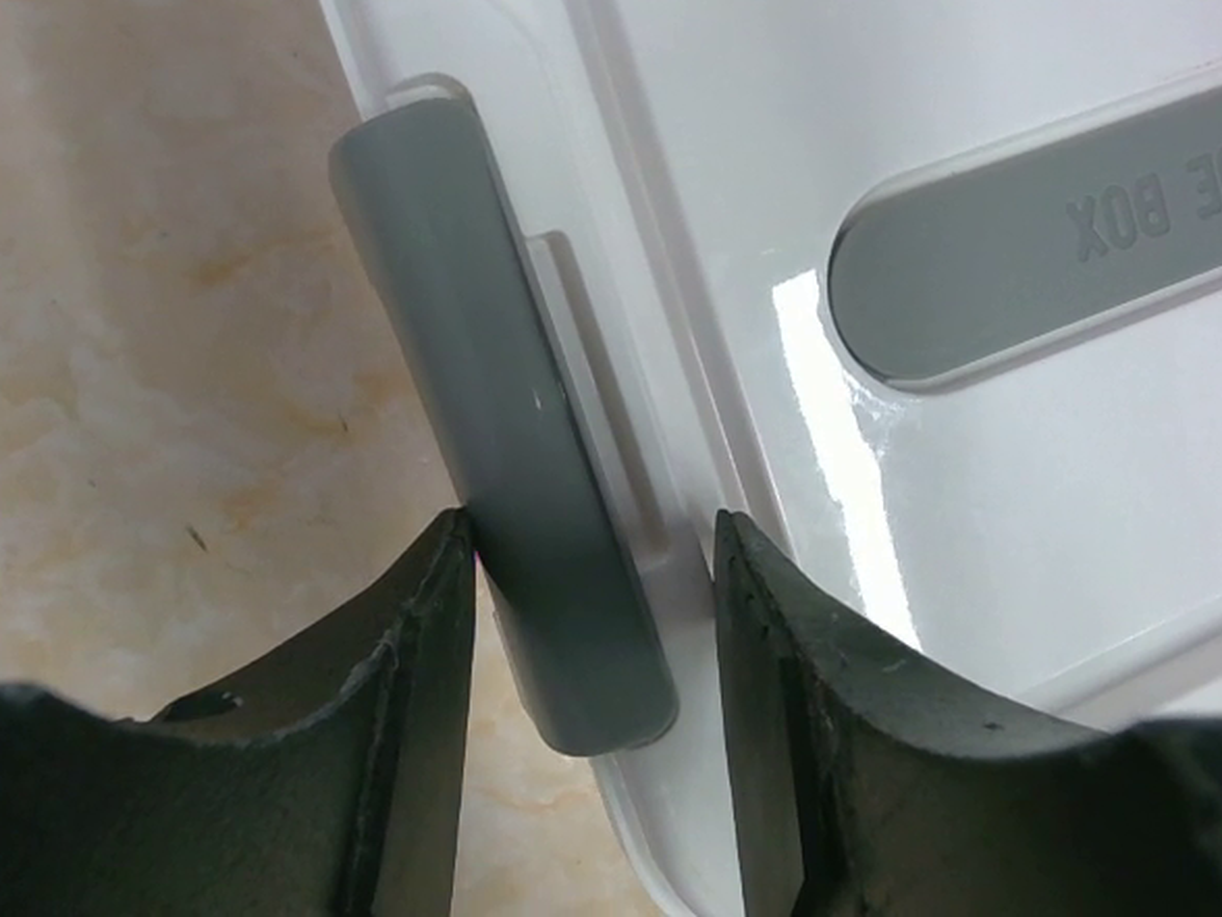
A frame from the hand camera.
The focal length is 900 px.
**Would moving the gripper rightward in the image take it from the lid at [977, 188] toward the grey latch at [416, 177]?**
no

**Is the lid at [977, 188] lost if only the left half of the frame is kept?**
yes

